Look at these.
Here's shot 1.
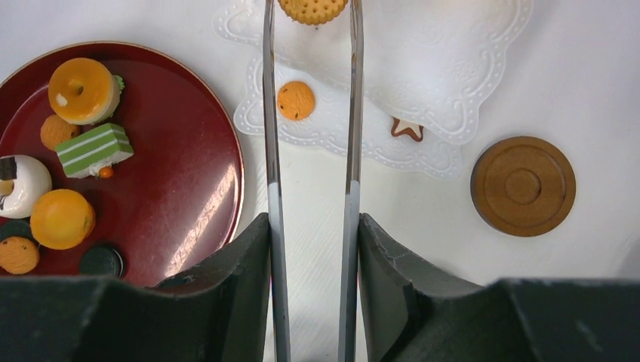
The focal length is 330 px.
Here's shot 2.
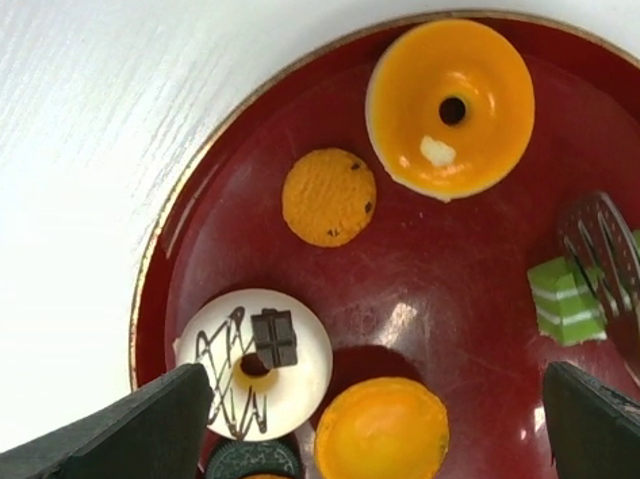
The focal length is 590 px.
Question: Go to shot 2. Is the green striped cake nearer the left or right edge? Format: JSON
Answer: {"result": "right"}

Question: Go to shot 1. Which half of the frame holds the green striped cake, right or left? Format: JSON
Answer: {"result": "left"}

